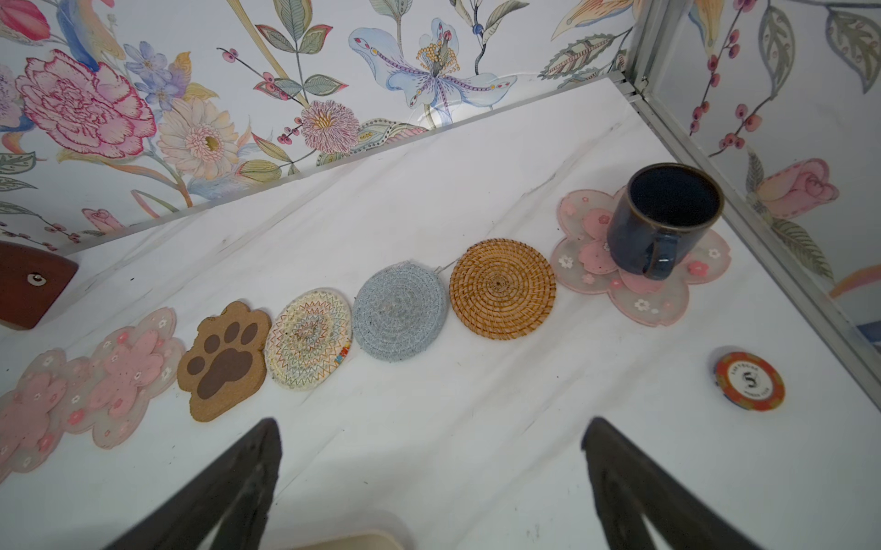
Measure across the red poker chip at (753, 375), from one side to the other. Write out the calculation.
True span ~ 4.0 cm
Edges: (734, 403), (764, 360)
Apparent span = sqrt((764 - 734)**2 + (403 - 360)**2) = 52 px
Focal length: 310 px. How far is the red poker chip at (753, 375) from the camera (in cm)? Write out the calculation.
Depth = focal length * true span / apparent span = 310 * 4.0 / 52 = 23.8 cm
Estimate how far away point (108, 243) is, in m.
0.528
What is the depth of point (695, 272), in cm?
28.3
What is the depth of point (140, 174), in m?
0.498
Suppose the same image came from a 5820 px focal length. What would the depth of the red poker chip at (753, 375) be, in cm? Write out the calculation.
Depth = focal length * true span / apparent span = 5820 * 4.0 / 52 = 447.7 cm
